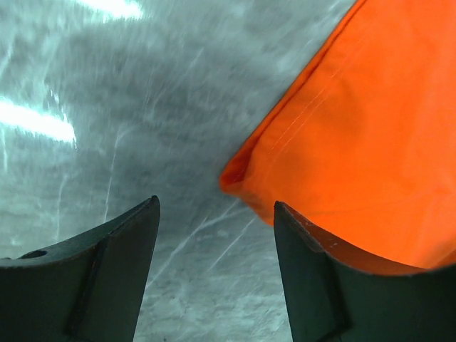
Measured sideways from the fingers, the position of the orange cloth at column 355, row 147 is 4 inches to the right.
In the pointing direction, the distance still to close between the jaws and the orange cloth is 2 inches.
